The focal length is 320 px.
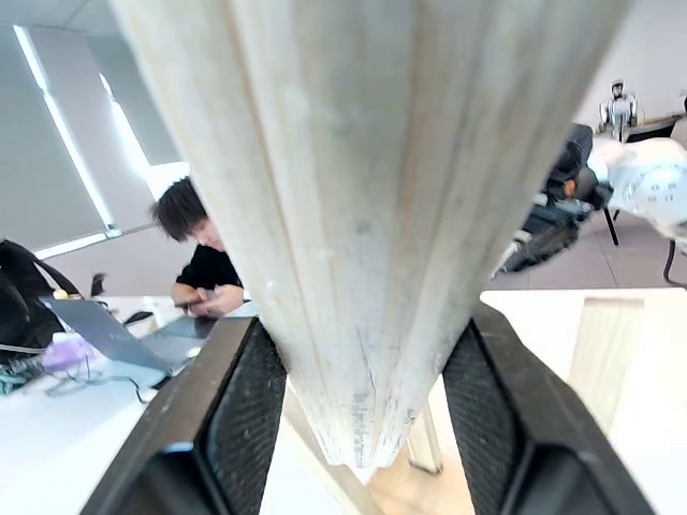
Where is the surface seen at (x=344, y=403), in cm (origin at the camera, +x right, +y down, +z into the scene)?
(-0.3, 3.6, 9.2)

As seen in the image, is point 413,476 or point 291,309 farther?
point 413,476

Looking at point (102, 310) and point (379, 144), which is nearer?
point (379, 144)

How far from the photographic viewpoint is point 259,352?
0.227ft

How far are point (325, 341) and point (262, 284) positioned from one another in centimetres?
1.9

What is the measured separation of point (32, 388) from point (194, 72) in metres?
1.194

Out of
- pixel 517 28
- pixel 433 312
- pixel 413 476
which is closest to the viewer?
pixel 517 28

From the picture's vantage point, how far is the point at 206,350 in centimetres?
6.6

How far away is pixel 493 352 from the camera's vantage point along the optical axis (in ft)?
0.205

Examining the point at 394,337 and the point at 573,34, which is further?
the point at 394,337

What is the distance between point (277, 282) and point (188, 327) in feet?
3.399

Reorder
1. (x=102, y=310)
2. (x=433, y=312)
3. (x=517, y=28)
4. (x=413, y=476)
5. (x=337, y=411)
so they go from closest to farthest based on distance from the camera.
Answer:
(x=517, y=28), (x=433, y=312), (x=337, y=411), (x=413, y=476), (x=102, y=310)

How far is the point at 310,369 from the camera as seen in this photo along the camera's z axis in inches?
3.19

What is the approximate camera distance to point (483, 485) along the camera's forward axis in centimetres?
6.5

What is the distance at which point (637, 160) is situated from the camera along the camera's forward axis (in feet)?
1.041

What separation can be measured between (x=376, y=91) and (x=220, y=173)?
0.082 feet

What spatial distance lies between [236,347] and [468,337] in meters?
0.049

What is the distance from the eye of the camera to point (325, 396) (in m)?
0.091

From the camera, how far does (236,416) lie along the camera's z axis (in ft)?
0.197

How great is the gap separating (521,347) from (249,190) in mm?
58

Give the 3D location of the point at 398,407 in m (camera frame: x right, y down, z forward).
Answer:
(0.013, 0.038, 0.095)

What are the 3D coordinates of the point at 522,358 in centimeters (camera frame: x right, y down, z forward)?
(3.2, 1.5, 6.2)

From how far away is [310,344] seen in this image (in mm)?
72
